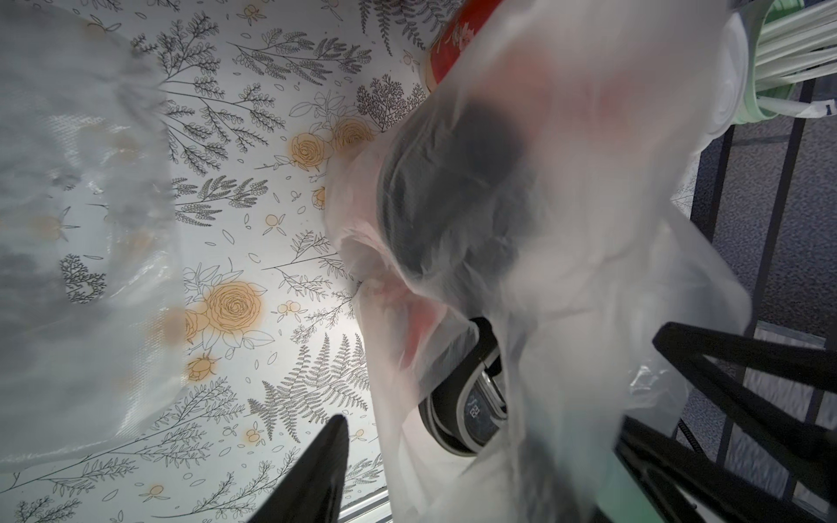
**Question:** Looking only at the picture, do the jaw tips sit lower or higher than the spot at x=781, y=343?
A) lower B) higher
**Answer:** A) lower

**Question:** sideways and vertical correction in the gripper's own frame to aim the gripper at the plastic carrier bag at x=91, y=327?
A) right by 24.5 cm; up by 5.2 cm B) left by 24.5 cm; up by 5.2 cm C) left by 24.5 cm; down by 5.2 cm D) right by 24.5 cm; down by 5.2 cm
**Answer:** C) left by 24.5 cm; down by 5.2 cm

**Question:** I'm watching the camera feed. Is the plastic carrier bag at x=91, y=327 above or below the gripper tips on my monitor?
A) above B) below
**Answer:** A) above

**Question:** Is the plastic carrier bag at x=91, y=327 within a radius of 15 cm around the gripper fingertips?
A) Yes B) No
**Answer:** B) No

